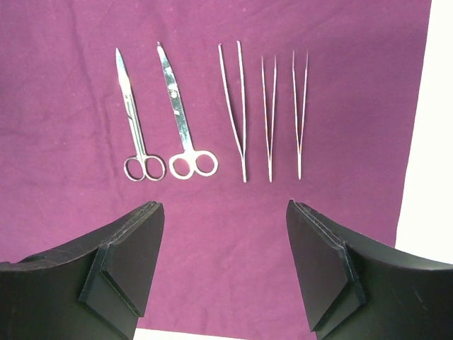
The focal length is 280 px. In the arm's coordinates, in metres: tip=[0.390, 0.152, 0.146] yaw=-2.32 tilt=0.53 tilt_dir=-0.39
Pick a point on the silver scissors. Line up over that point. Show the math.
Silver scissors: pixel (142, 157)
Going straight down, the gripper lands at: (248, 138)
Gap right in the picture ≈ -0.114 m
Gap up in the picture ≈ -0.028 m
Picture right, in the arm's axes = (cos(yaw), sin(yaw)) = (cos(-2.32), sin(-2.32)) = (-0.681, -0.732)
Picture up, in the arm's axes = (-sin(yaw), cos(yaw)) = (0.732, -0.681)
Move = gap right × picture right + gap up × picture up = -0.114 × (-0.681, -0.732) + (-0.028) × (0.732, -0.681) = (0.057, 0.103) m
Target = tip + move = (0.390, 0.152) + (0.057, 0.103) = (0.447, 0.255) m
Distance to move = √(0.057² + 0.103²) = 0.118 m
Lined up before the move (within 0.02 m)? 0.118 ≥ 0.02, so no
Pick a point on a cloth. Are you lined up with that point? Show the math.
Cloth: pixel (225, 280)
Going straight down, the gripper lands at: (248, 138)
Gap right in the picture ≈ -0.022 m
Gap up in the picture ≈ -0.182 m
Picture right, in the arm's axes = (cos(yaw), sin(yaw)) = (cos(-2.32), sin(-2.32)) = (-0.681, -0.732)
Picture up, in the arm's axes = (-sin(yaw), cos(yaw)) = (0.732, -0.681)
Move = gap right × picture right + gap up × picture up = -0.022 × (-0.681, -0.732) + (-0.182) × (0.732, -0.681) = (-0.118, 0.140) m
Target = tip + move = (0.390, 0.152) + (-0.118, 0.140) = (0.272, 0.292) m
Distance to move = √((-0.118)² + 0.140²) = 0.183 m
Lined up (within 0.02 m)? 0.183 ≥ 0.02, so no
